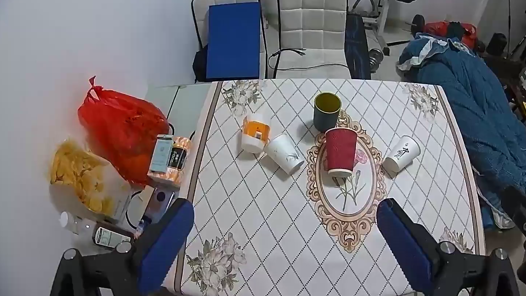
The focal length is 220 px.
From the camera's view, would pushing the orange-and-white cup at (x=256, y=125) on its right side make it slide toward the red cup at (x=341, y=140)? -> no
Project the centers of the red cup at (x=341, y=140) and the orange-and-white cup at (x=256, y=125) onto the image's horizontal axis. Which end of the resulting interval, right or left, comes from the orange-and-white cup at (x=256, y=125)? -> left
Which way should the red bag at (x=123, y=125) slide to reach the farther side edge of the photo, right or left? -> right
